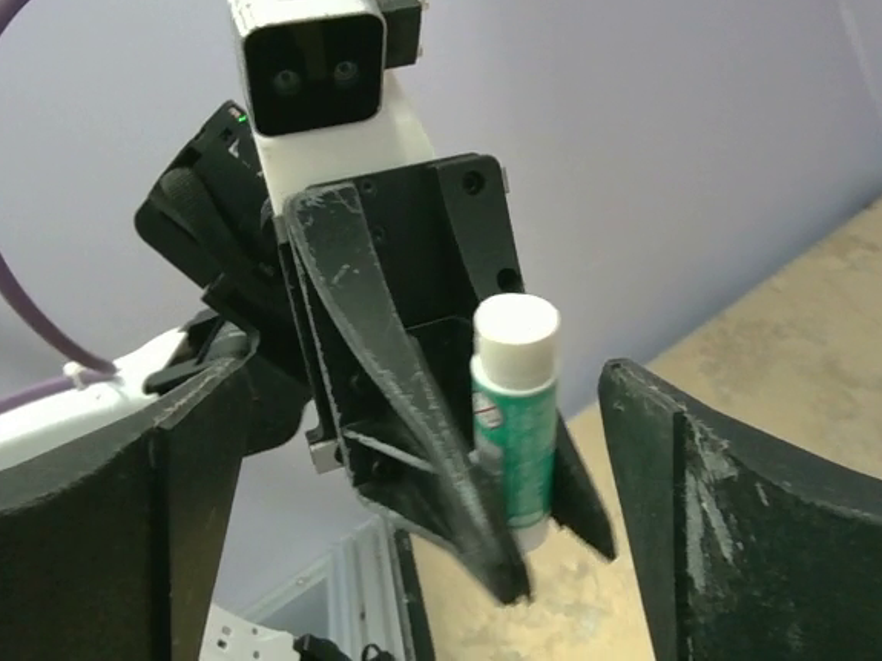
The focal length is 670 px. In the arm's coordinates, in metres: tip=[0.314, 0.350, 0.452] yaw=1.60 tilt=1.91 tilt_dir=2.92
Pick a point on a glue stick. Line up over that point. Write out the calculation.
Glue stick: pixel (517, 319)
Spot straight below the gripper: (500, 513)
Offset right in the image ≈ 0.028 m
Offset up in the image ≈ 0.008 m
Image right, in the arm's axes = (cos(yaw), sin(yaw)) = (cos(1.60), sin(1.60)) = (-0.029, 1.000)
Image up, in the arm's axes = (-sin(yaw), cos(yaw)) = (-1.000, -0.029)
Move = offset right × image right + offset up × image up = 0.028 × (-0.029, 1.000) + 0.008 × (-1.000, -0.029) = (-0.009, 0.028) m
Target = tip + move = (0.314, 0.350) + (-0.009, 0.028) = (0.305, 0.378) m
Distance to move = √((-0.009)² + 0.028²) = 0.029 m
Lined up to begin with (within 0.02 m)? 0.029 ≥ 0.02, so no
